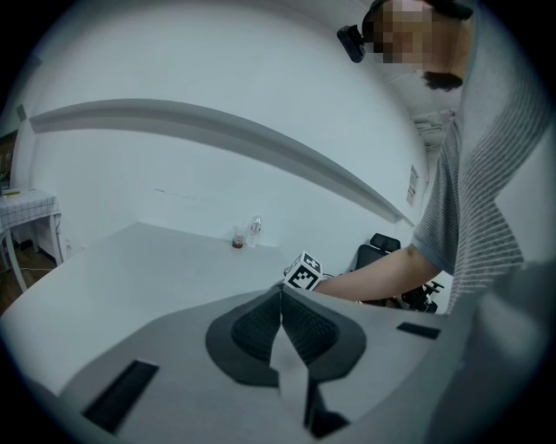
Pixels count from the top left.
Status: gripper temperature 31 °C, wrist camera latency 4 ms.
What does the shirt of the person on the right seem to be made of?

Ribbed knit fabric

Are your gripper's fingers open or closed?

Closed, tips together

Can you tell how much farther the camera is from the surface at column 369, row 192 than from the surface at column 326, row 139? [inches] Round it.

15

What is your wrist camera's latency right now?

My wrist camera's latency is 4 ms.

From the camera, how far is the surface at column 182, row 185? [inches] Round it.

27

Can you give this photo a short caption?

Person reaching beside a white table

